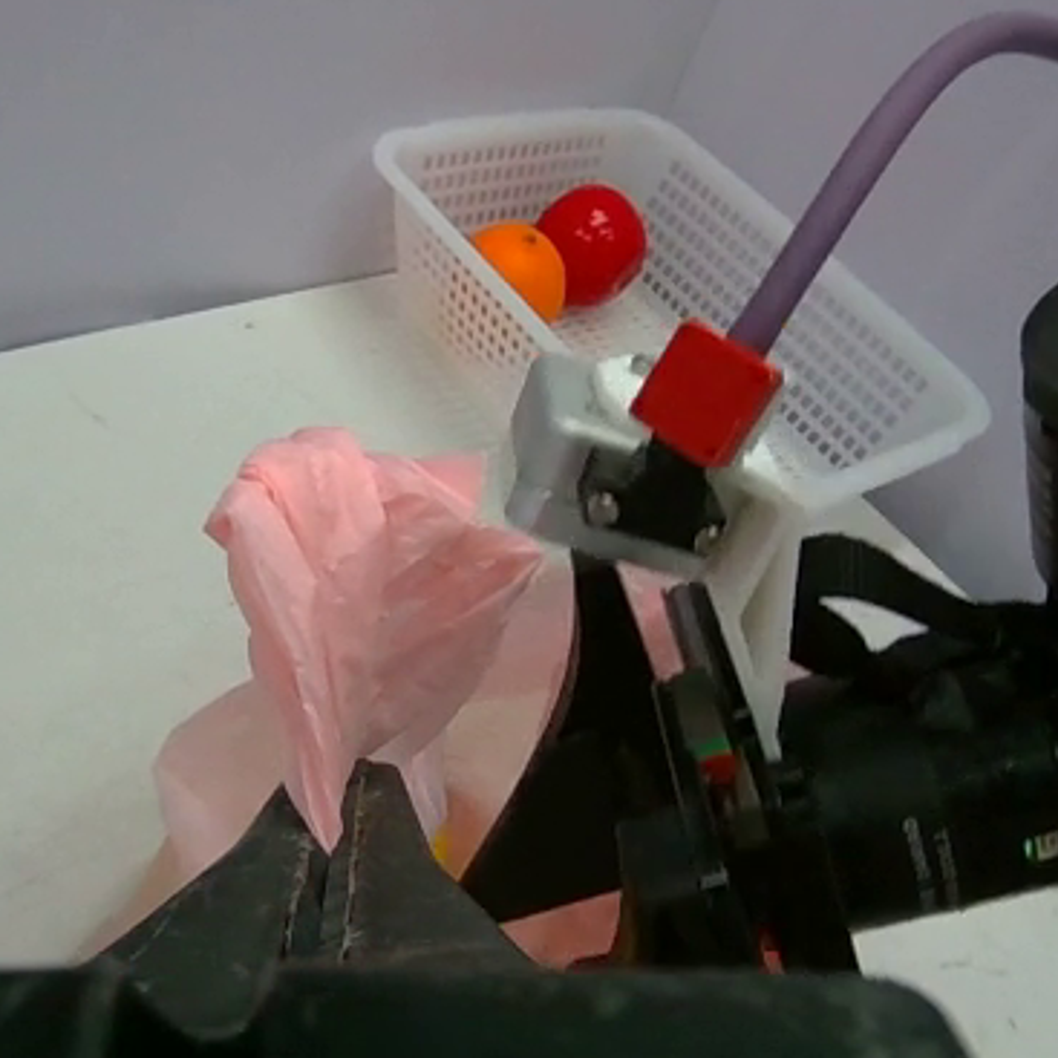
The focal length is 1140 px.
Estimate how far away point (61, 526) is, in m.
0.583
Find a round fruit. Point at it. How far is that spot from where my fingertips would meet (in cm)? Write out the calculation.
Where the fingertips would meet: at (349, 789), depth ≈ 14.9 cm
Round fruit: at (595, 226), depth ≈ 74.6 cm
Forward = object depth − fingertip depth = 74.6 − 14.9 = 59.7 cm
Right of the fingertips ≈ 14.1 cm
Down from the fingertips ≈ -30.5 cm
Total distance = √(forward² + right² + down²) = √(59.7² + 14.1² + (-30.5)²) = 68.5 cm
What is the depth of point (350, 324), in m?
0.742
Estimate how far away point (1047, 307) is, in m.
0.191
